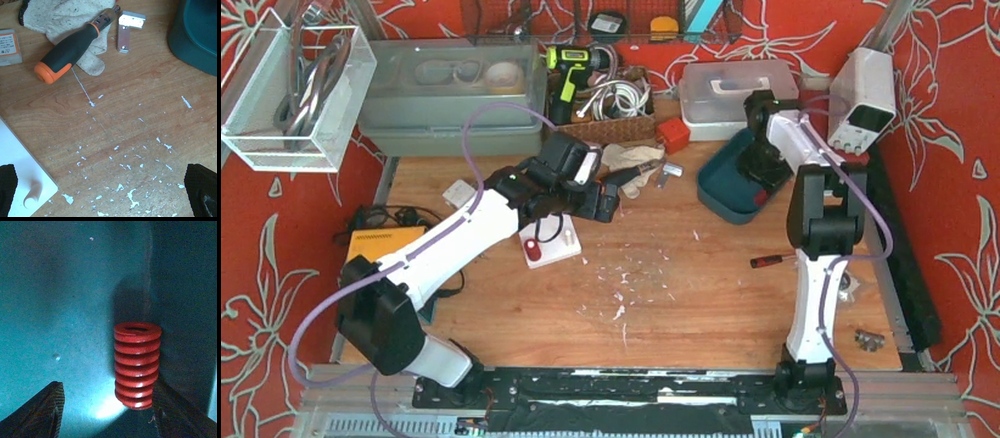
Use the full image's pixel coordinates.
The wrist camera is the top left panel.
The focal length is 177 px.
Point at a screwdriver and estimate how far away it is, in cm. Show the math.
Position in the image: (69, 49)
Edge pixels: (71, 33), (86, 49)
Apparent span = sqrt((86 - 71)^2 + (49 - 33)^2) = 22 px
True span ≈ 3.1 cm
Depth = focal length * true span / apparent span = 177 * 3.1 / 22 = 24.9 cm
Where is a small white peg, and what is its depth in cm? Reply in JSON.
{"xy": [31, 196], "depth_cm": 17.5}
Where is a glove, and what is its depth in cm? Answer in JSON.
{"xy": [59, 16], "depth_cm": 28.7}
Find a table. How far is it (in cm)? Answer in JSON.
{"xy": [131, 126], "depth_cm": 28.7}
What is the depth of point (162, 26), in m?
0.339
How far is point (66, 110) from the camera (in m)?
0.271
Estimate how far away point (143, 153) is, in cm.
28.2
